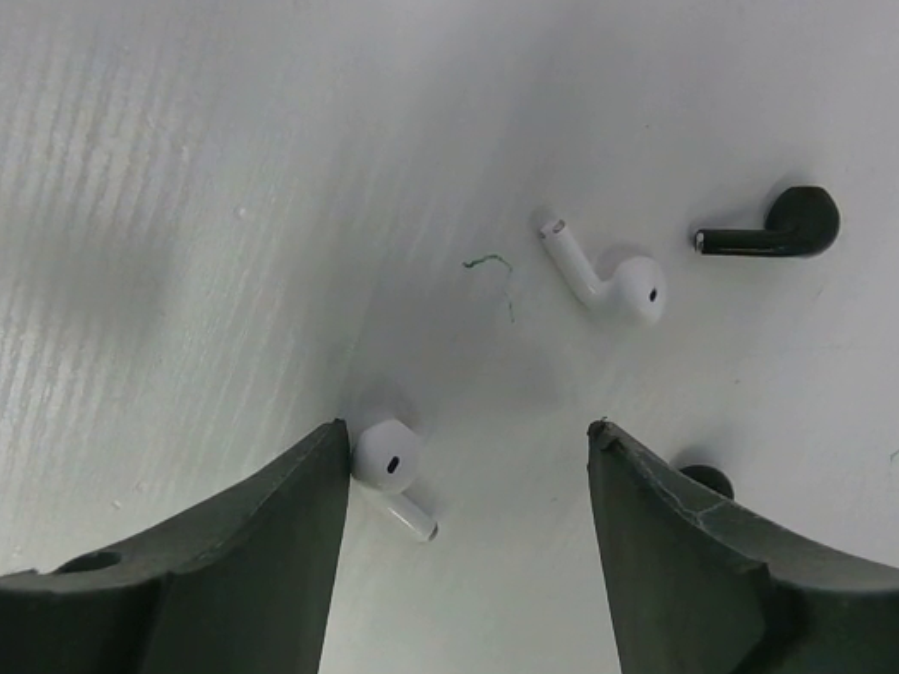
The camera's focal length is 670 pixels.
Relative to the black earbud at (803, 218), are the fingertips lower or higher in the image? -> Lower
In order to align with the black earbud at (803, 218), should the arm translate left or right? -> Right
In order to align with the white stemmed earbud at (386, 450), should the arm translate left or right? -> Left
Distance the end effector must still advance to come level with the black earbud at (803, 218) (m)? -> 0.037 metres
